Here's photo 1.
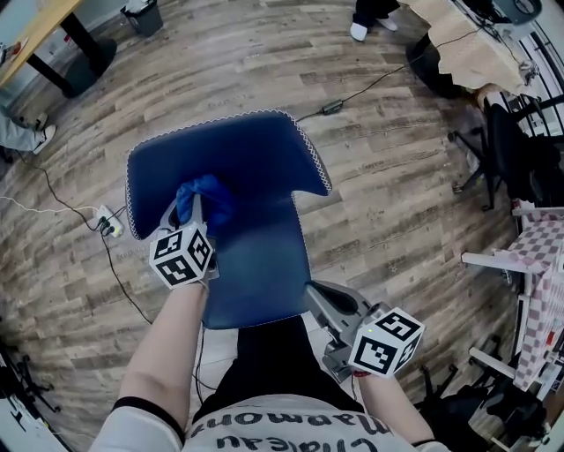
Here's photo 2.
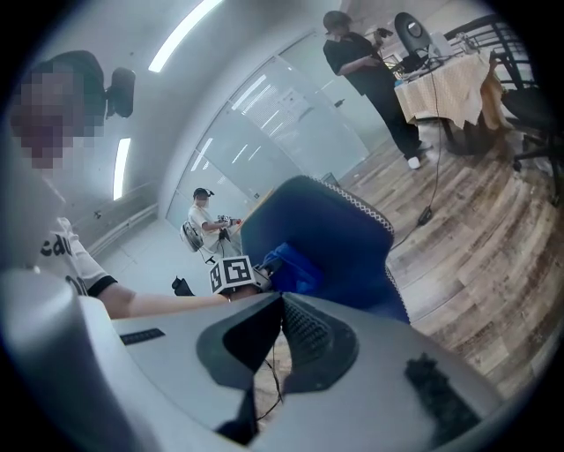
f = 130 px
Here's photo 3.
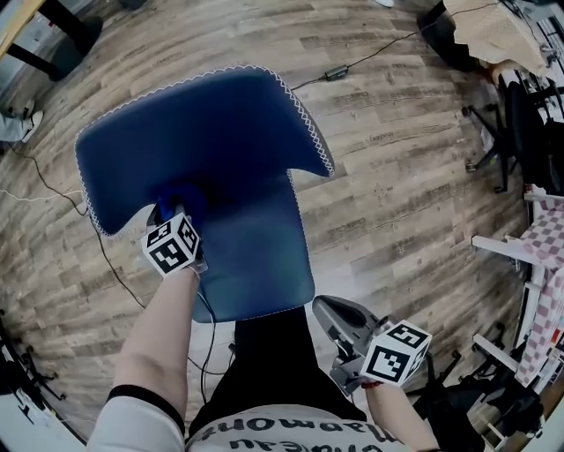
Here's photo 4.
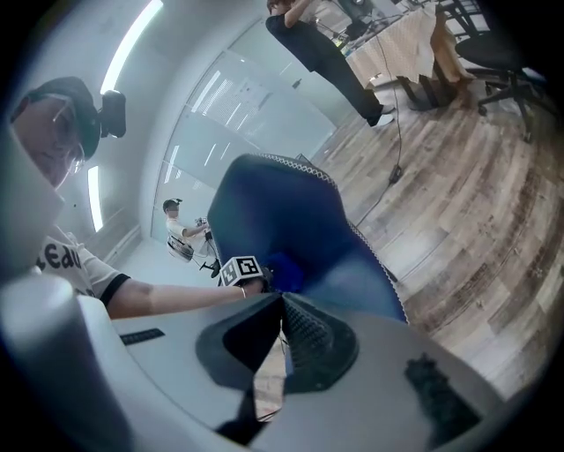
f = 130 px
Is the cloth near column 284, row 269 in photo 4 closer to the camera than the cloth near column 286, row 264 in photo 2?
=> No.
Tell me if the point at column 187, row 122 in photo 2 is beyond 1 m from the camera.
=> Yes.
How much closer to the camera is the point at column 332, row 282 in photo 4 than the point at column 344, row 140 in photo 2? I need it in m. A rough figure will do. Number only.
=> 1.5
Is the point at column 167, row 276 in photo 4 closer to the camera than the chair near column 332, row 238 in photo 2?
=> No.
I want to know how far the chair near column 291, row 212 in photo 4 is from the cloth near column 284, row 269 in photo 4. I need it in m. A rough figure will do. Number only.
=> 0.2
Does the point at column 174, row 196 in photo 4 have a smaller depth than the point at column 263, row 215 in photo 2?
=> No.
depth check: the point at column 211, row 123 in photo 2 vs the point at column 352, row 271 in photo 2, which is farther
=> point at column 211, row 123 in photo 2
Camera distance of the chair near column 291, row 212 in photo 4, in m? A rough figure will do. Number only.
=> 0.3
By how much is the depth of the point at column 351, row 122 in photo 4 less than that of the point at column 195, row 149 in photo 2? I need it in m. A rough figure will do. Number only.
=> 0.5
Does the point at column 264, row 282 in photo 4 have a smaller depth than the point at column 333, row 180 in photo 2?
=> Yes.
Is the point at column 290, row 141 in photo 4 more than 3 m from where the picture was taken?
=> No.
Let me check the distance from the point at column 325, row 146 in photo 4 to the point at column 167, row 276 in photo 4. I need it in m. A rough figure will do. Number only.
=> 4.4
